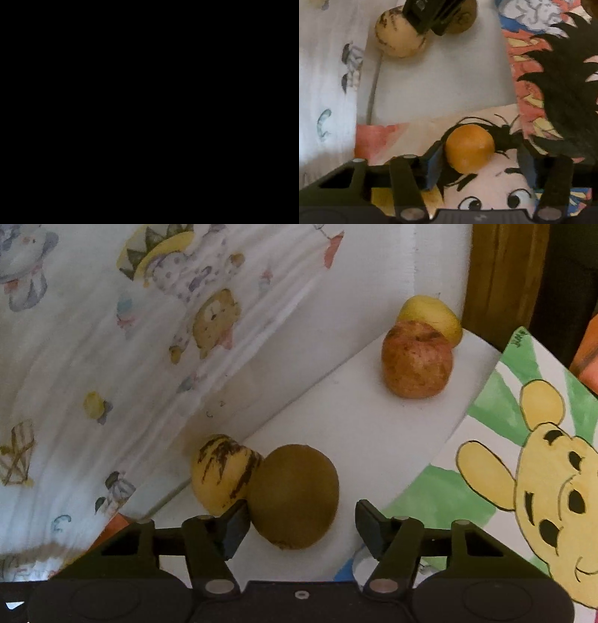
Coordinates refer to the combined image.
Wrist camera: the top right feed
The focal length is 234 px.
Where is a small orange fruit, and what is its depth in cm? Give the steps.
Pixel: (470, 153)
Edges: (451, 166), (487, 130)
Size in the image = √((487 - 451)² + (166 - 130)²) = 51 px
Actual size ≈ 3.5 cm
Distance from the camera = focal length · actual size / size in the image = 234 · 3.5 / 51 = 16.1 cm
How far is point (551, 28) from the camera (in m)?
0.210
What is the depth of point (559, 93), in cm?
17.9
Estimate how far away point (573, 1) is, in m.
0.216
